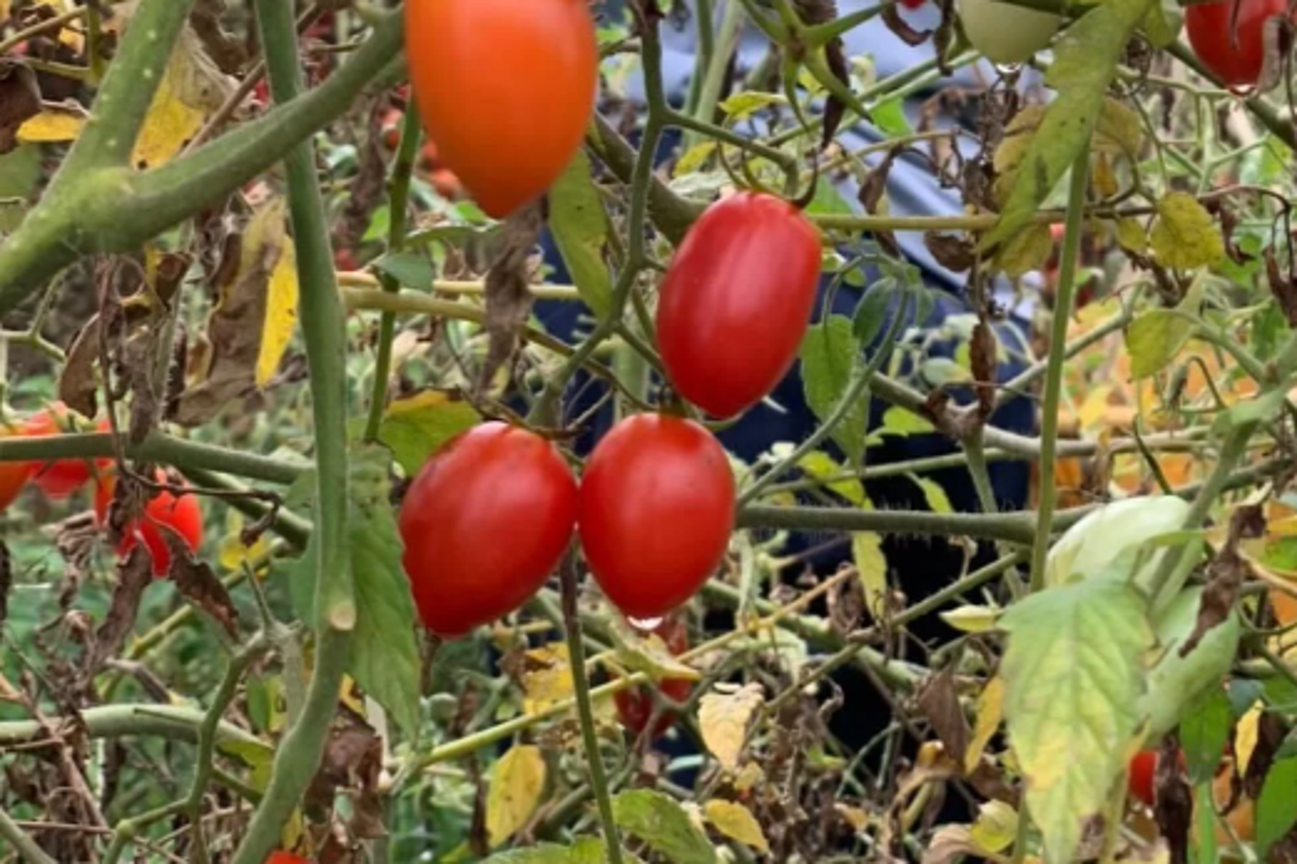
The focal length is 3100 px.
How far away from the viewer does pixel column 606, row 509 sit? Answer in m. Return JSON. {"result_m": 0.662}
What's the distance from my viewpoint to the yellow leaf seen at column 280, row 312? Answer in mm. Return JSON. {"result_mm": 762}
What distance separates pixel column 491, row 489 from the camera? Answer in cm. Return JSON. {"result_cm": 64.4}
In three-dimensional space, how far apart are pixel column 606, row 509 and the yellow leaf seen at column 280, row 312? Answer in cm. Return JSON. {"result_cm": 13.5}
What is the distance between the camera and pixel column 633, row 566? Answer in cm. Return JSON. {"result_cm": 65.3}
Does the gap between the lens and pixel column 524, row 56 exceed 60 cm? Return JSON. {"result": false}
